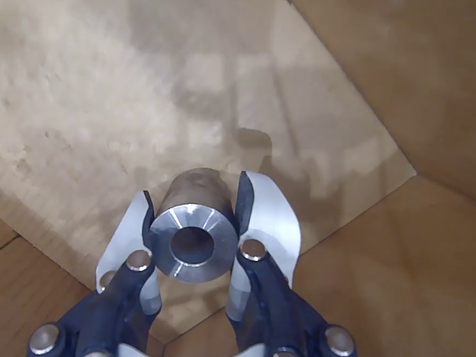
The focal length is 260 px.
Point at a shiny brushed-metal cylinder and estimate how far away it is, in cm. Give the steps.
Pixel: (193, 228)
Opposite edges: (150, 234), (234, 218)
Apparent span = √((234 - 150)² + (234 - 218)²) = 86 px
Actual span ≈ 3.3 cm
Distance = focal length · actual span / apparent span = 260 · 3.3 / 86 = 10.0 cm
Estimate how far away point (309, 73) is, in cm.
13.1
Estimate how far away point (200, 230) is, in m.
0.103
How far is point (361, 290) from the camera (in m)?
0.118
